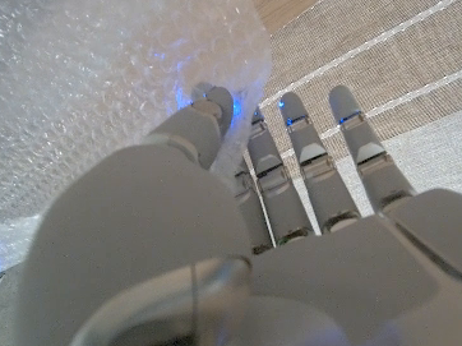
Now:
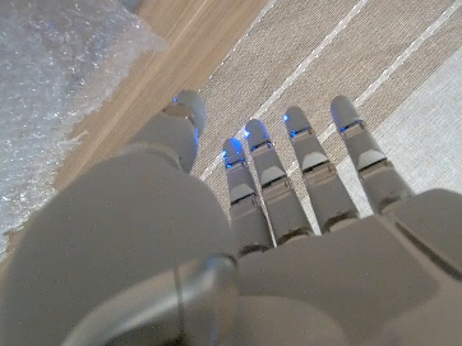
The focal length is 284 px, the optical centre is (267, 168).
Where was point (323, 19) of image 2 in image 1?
out of view
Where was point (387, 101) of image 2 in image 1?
[456, 98]
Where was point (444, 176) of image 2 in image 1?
out of view
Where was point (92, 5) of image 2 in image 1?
out of view
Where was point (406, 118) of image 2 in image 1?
out of view
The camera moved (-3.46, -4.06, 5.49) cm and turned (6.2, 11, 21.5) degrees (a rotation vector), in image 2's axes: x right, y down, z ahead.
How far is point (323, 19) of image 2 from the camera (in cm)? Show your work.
Same point in image 1: out of view, so can't triangulate
Estimated depth ≈ 47.6 cm
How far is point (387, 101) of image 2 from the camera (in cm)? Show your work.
Same point in image 1: (456, 98)
Lens distortion: small, but non-square pixels can throw off triangulation
Estimated depth ≈ 49.2 cm
